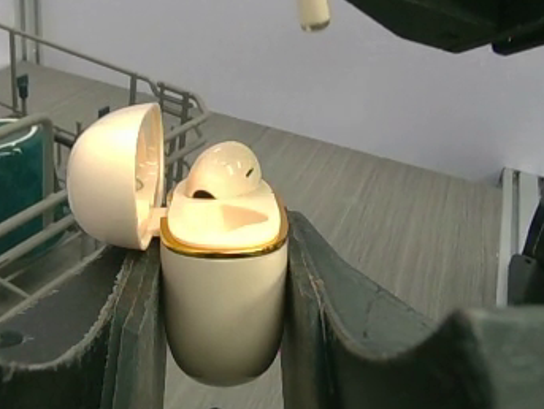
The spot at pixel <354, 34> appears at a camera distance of 76.3 cm.
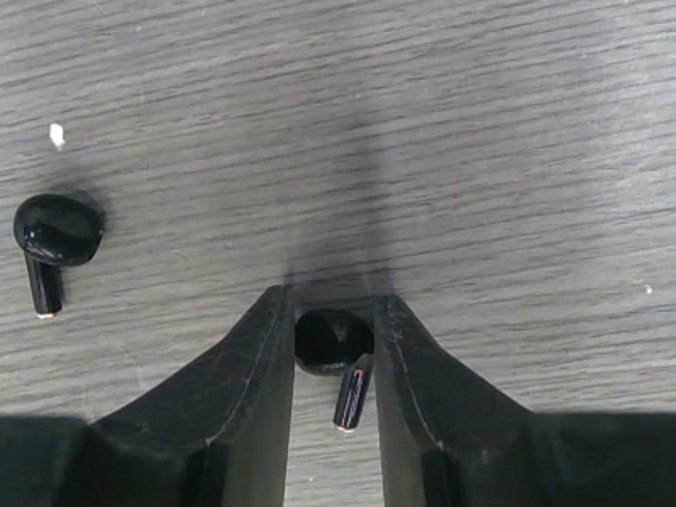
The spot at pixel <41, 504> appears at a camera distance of 3.3 cm.
